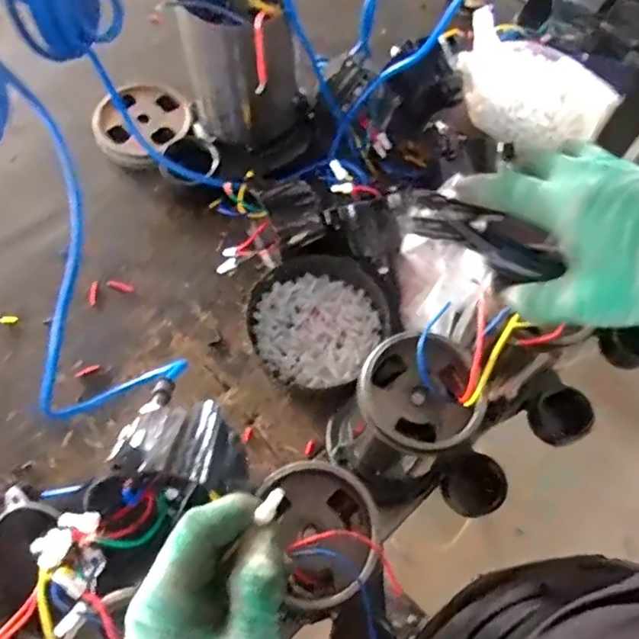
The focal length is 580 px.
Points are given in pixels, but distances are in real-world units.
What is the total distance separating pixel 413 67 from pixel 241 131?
8.48 inches

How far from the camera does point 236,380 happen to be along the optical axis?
0.598m

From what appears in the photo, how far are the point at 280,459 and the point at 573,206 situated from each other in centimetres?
36.1

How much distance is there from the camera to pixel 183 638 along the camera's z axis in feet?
0.884

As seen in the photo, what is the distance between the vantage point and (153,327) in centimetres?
62.4

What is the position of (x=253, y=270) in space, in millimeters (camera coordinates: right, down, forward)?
(-75, -56, 658)

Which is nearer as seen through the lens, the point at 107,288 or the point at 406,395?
the point at 406,395

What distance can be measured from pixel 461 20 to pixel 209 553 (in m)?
0.836

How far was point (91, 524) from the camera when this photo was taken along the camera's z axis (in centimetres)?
32.8

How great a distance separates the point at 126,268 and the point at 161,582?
43.3 cm

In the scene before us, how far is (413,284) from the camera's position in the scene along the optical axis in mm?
612

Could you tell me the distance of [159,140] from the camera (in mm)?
724

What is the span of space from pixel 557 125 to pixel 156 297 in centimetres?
50.7

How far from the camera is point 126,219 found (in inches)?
26.11

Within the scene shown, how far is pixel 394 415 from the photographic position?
420mm

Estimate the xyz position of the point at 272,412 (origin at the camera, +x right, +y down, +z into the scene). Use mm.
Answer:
(-48, 94, 589)

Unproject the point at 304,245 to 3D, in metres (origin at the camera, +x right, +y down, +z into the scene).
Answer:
(-0.016, -0.077, 0.611)

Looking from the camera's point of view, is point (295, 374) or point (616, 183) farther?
point (295, 374)

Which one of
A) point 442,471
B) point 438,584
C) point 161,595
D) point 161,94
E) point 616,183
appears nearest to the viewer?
point 161,595

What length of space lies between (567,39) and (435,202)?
0.500 m

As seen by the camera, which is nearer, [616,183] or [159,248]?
[616,183]

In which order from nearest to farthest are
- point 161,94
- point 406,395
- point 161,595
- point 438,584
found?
point 161,595 → point 406,395 → point 161,94 → point 438,584

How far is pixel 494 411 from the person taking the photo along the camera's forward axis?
56.7 centimetres
